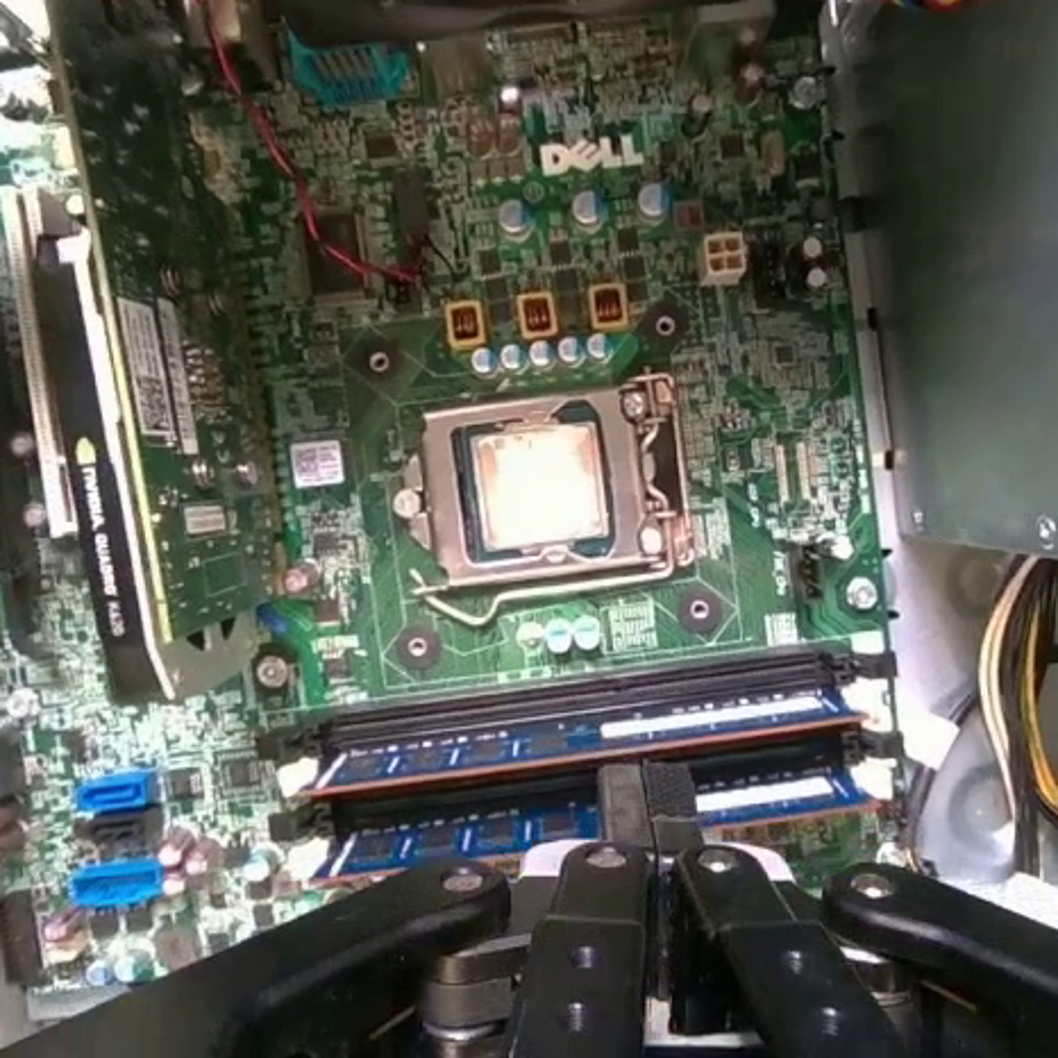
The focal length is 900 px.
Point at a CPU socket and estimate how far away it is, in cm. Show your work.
Pixel: (559, 489)
Endpoints: (409, 525), (685, 480)
Apparent size = √((685 − 409)² + (525 − 480)²) = 280 px
Physical size ≈ 7.3 cm
Depth = focal length × physical size ÷ apparent size = 900 × 7.3 ÷ 280 = 23.5 cm
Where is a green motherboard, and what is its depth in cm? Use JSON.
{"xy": [575, 253], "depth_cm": 23.3}
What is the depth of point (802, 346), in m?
0.235
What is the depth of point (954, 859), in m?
0.254
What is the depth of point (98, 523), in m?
0.165
